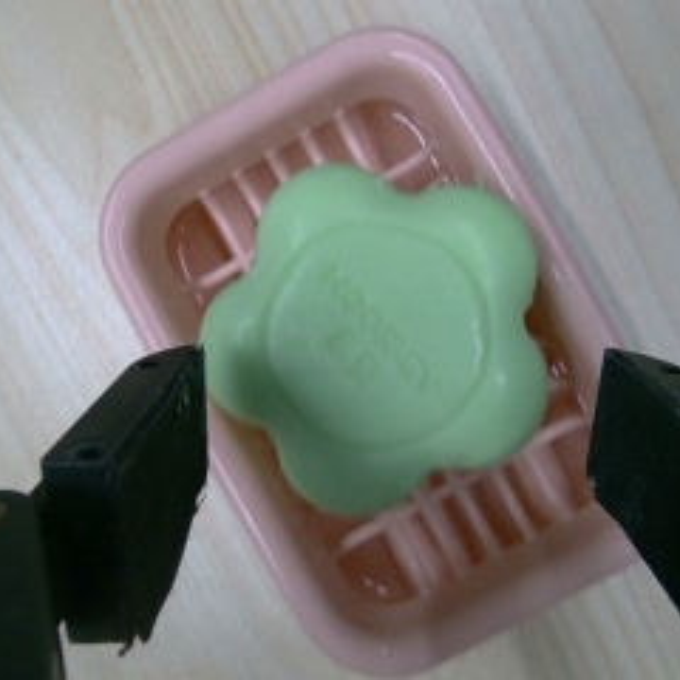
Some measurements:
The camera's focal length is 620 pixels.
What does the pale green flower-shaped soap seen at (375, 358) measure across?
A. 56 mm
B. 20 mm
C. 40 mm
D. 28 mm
A
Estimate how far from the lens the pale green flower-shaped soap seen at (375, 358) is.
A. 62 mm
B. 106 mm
B
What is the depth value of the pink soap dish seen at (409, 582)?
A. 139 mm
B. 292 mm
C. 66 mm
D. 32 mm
A
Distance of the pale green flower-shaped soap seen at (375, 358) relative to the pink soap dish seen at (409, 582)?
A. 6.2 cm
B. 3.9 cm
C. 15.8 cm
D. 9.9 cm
A
